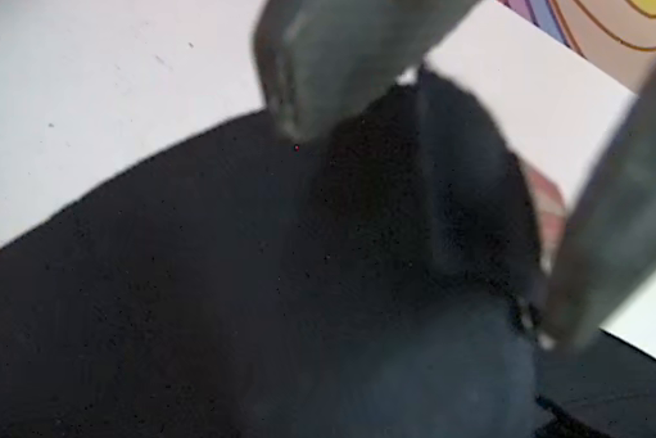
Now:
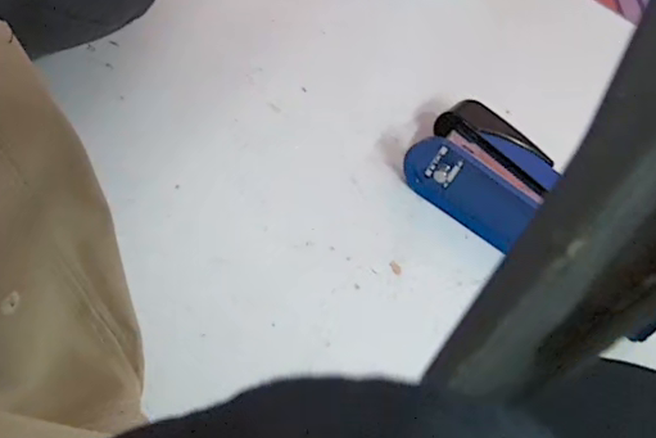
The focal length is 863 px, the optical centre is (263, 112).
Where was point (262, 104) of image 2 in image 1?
[146, 55]
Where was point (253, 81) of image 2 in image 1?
[138, 32]
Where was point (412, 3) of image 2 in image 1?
out of view
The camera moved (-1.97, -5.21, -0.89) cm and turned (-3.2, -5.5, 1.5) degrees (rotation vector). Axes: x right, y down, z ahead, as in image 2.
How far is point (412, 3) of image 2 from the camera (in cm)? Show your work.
Match in image 1: out of view, so can't triangulate
Estimated depth ≈ 59.3 cm
